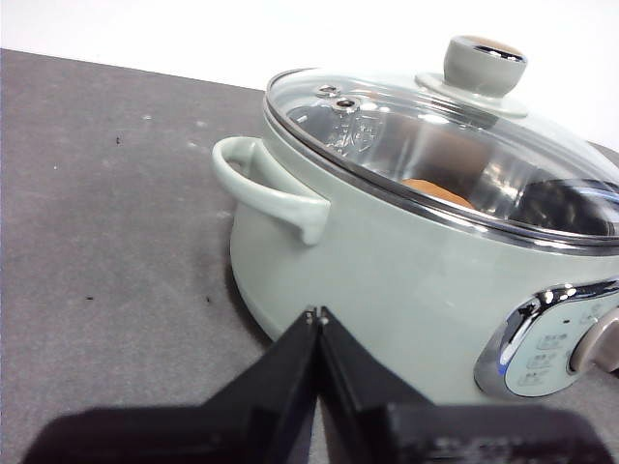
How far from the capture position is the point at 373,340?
0.215 metres

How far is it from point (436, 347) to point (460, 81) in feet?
0.517

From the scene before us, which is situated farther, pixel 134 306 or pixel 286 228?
pixel 134 306

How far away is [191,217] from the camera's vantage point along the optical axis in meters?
0.382

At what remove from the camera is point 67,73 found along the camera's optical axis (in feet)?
1.965

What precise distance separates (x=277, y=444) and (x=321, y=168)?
15.0cm

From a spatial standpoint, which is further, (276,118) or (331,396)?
(276,118)

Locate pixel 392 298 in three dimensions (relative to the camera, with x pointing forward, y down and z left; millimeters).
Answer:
(202, 30, -35)

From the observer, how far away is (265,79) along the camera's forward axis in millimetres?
773

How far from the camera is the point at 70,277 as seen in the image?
290mm

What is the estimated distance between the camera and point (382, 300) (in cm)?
20.5

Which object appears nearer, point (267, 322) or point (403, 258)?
point (403, 258)

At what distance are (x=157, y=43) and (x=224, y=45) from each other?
0.343 ft

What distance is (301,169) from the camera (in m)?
0.217

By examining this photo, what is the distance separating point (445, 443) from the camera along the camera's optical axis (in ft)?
0.171

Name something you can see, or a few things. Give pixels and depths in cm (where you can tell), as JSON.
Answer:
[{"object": "steamer", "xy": [387, 280], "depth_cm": 20.1}, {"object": "orange-brown potato", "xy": [437, 191]}]

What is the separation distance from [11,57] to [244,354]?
59.2cm

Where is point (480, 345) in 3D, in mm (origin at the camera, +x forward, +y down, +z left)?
(201, 52, -75)
